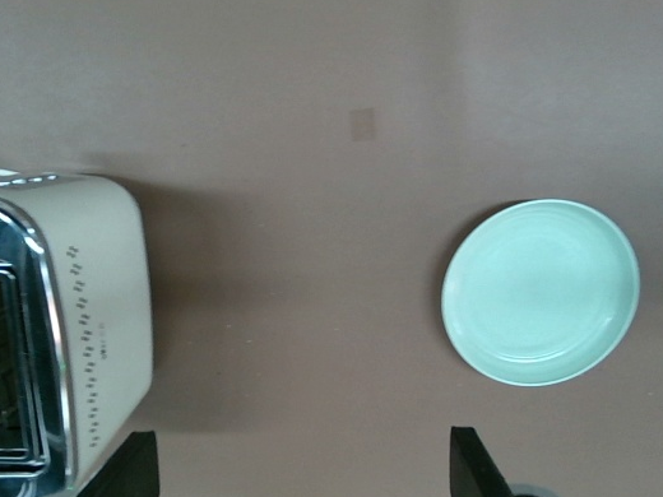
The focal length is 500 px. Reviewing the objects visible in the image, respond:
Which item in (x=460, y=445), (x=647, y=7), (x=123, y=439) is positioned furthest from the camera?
(x=123, y=439)

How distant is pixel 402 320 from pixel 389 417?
0.117 metres

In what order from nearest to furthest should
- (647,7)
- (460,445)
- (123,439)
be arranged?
1. (460,445)
2. (647,7)
3. (123,439)

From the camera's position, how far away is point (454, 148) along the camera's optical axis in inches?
19.22

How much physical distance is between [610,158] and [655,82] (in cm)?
8.1

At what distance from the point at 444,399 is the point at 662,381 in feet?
0.802

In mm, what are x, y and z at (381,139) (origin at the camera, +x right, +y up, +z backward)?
(50, 107, -487)

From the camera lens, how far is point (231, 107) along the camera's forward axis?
48.2 centimetres

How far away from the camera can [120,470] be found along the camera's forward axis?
125 millimetres

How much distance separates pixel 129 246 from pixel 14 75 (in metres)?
0.204

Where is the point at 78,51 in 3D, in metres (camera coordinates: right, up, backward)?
(-0.241, 0.187, -0.472)

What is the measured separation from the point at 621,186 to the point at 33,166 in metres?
0.592

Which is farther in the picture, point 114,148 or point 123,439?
point 123,439

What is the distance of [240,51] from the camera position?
0.470 metres

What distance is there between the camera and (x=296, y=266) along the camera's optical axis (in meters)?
0.516

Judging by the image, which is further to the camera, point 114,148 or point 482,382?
point 482,382

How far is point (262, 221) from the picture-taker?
1.660 feet

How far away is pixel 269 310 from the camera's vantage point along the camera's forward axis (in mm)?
527

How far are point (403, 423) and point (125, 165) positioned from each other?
0.406m

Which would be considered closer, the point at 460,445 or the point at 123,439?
the point at 460,445

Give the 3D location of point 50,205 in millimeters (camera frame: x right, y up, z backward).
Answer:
(-204, 31, -360)

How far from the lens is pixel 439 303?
0.523 m

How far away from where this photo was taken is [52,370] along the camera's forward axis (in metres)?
0.348
